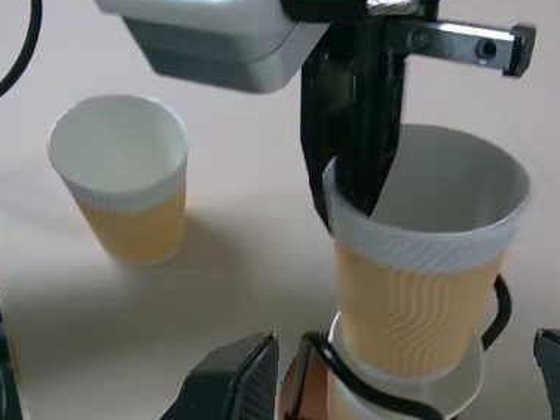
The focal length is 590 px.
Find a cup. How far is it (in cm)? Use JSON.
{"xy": [118, 149], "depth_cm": 36.0}
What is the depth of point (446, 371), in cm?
25.1
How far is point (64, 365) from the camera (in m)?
0.348
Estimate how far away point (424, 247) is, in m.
0.179
